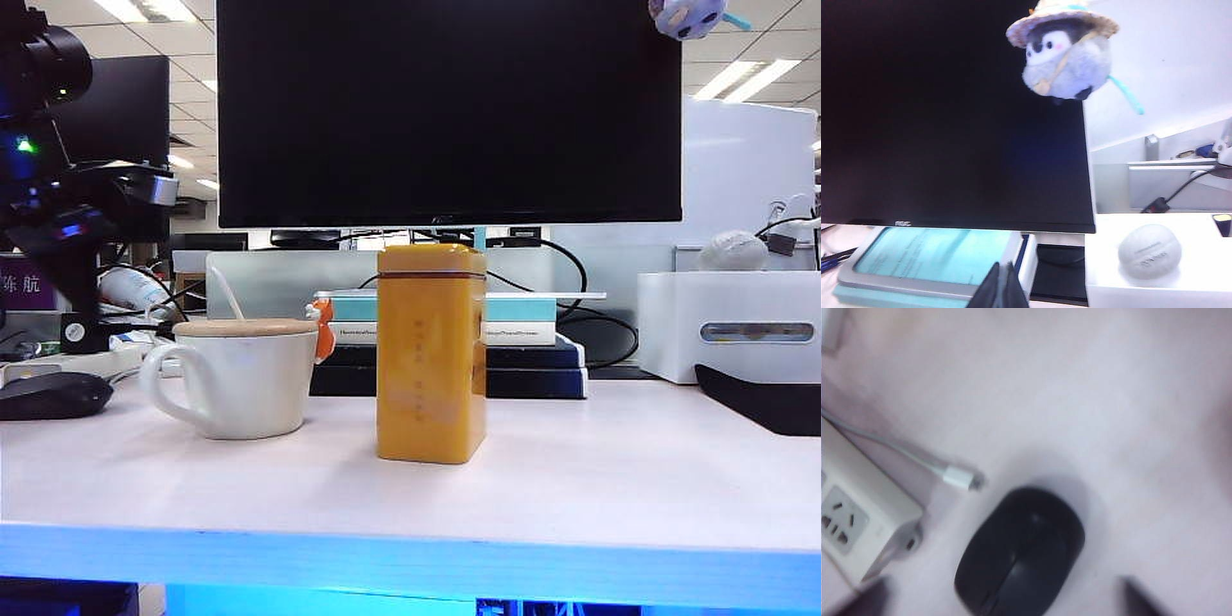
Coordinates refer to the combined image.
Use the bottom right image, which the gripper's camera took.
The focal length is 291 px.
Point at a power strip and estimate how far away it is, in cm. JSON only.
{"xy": [852, 526], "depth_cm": 19.1}
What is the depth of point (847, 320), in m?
0.223
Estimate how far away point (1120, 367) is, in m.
0.178
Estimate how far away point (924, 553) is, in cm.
21.9
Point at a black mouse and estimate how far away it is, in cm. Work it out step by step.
Pixel: (1020, 555)
Edge pixels: (975, 534), (1064, 582)
Apparent size = √((1064 - 975)² + (582 - 534)²) = 101 px
Real size ≈ 5.9 cm
Distance from the camera = focal length · real size / apparent size = 291 · 5.9 / 101 = 17.0 cm
